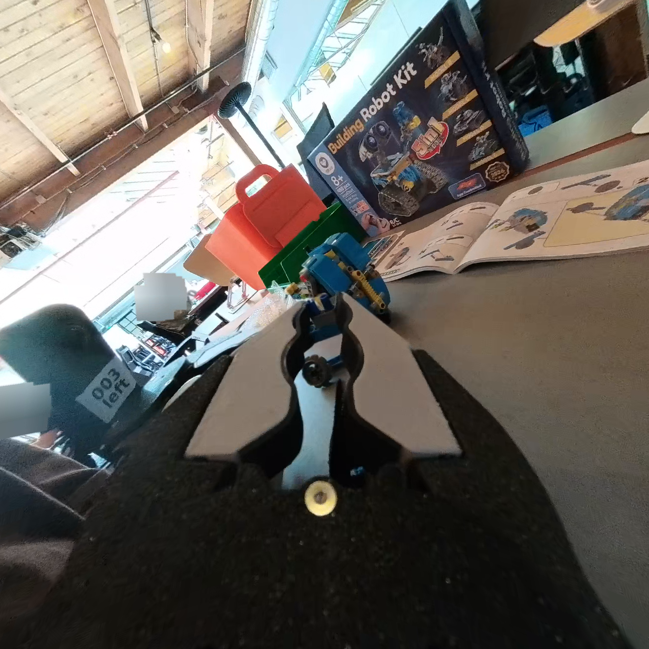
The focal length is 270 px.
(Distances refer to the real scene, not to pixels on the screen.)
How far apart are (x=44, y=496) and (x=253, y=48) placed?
5433 millimetres

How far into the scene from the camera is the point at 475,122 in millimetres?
371

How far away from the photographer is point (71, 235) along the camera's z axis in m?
4.400

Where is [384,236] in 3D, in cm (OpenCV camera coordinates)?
(13.3, -19.8, 60.9)

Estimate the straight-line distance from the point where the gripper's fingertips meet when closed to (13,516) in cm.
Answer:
28.9

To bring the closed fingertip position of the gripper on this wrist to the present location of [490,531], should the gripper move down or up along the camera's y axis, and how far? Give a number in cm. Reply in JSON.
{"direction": "down", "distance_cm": 5.1}

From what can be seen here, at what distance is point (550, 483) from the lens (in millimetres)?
131

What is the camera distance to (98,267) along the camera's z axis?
494.5cm

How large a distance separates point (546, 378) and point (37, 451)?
0.481 metres

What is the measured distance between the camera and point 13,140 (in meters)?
3.207

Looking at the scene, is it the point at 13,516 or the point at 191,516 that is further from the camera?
the point at 13,516

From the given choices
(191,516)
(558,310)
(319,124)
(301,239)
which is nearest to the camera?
(191,516)

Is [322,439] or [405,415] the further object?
[322,439]

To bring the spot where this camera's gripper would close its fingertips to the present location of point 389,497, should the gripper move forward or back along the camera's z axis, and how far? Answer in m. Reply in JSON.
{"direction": "back", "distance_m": 0.101}

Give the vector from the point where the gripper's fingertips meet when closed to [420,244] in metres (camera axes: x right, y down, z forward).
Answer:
(0.147, -0.107, 0.264)

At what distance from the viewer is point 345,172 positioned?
0.547 m

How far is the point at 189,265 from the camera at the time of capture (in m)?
1.290

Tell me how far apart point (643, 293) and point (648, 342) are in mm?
41

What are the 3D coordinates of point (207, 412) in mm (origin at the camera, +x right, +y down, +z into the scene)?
(-31, 24, 73)

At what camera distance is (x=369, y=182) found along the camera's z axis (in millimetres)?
536

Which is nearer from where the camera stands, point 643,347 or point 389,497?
point 389,497

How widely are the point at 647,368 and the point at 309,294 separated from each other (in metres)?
0.268

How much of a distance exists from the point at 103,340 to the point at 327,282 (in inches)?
7.71

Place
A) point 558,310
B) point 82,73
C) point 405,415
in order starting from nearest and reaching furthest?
point 405,415, point 558,310, point 82,73

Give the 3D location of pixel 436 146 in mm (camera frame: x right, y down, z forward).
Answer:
(173, -276, 421)

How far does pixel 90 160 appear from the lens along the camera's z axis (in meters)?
4.037

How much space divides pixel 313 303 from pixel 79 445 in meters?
0.202
